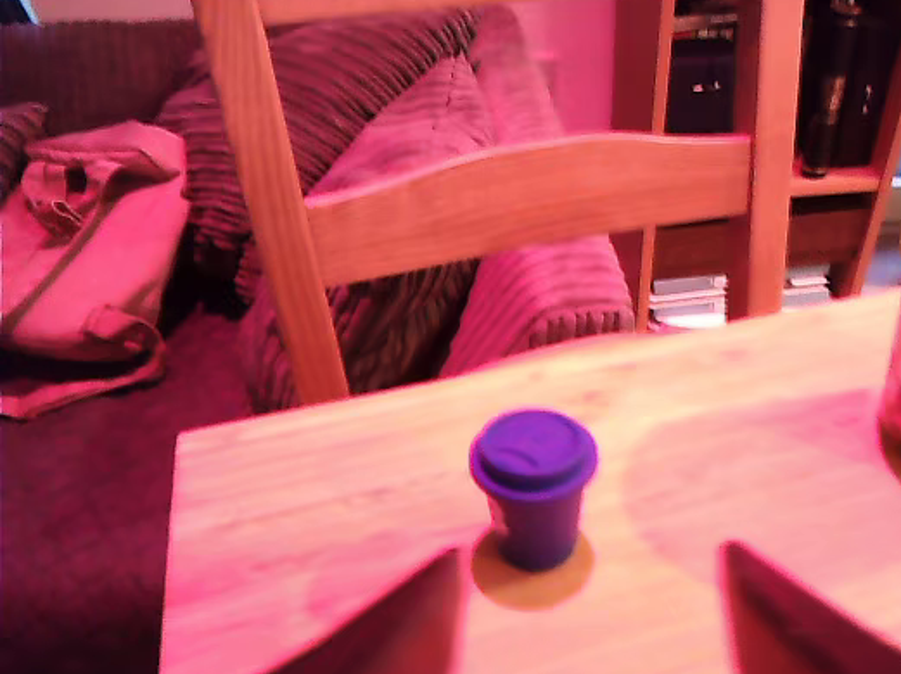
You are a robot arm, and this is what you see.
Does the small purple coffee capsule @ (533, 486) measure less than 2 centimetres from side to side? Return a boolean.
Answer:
False
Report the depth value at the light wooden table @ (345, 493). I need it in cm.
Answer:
~26.4 centimetres
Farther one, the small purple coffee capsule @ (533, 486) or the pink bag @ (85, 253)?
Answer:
The pink bag
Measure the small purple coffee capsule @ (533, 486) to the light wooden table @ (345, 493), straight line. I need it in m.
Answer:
~0.088 metres
